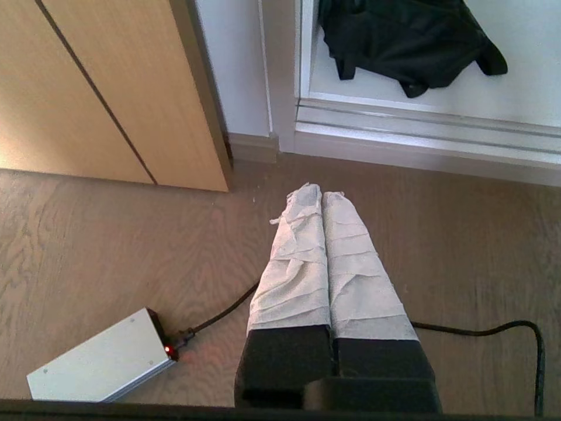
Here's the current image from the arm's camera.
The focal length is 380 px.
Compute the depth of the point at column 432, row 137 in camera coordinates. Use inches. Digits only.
29.9

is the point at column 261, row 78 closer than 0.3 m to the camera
nope

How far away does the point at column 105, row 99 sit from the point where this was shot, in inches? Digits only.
21.3

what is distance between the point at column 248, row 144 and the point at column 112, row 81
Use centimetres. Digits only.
31.2

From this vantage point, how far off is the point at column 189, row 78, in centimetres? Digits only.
48.7

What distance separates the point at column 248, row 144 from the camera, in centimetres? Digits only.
77.3

